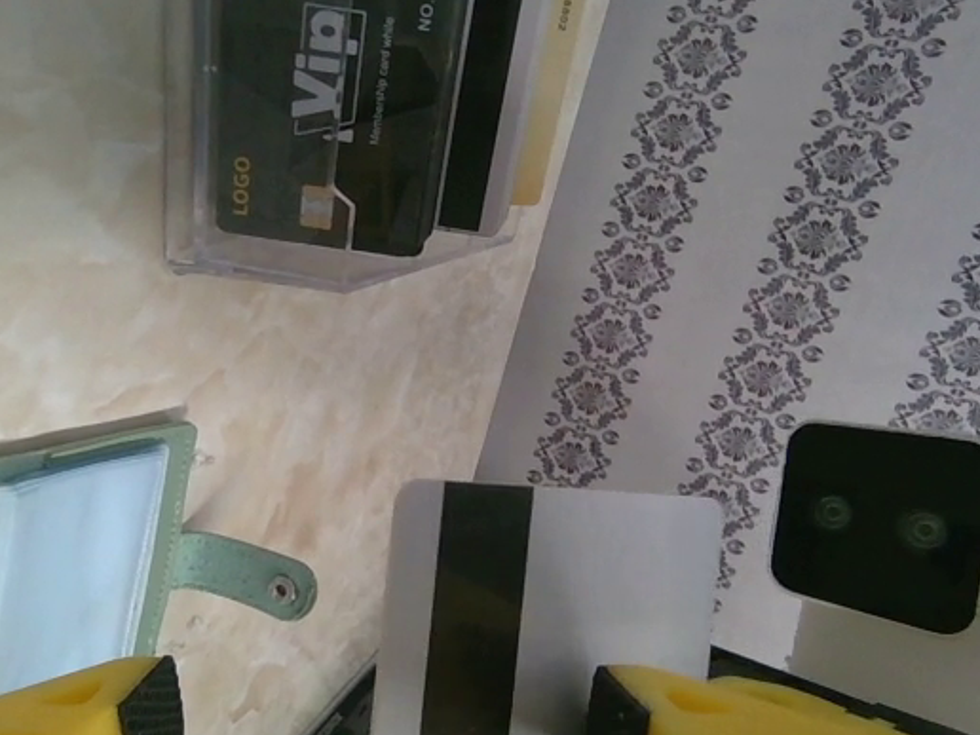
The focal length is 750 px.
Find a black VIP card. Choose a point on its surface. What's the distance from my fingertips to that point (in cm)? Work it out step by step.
Where the fingertips would meet: at (385, 696), depth ≈ 9.4 cm
Black VIP card: at (339, 52), depth ≈ 17.8 cm
Forward = object depth - fingertip depth = 17.8 - 9.4 = 8.4 cm
Right of the fingertips ≈ -1.0 cm
Down from the fingertips ≈ -12.3 cm
Straight-line distance = √(forward² + right² + down²) = √(8.4² + (-1.0)² + (-12.3)²) = 14.9 cm
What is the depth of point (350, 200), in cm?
19.5
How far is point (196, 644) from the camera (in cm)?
28.9
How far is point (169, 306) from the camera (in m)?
0.209
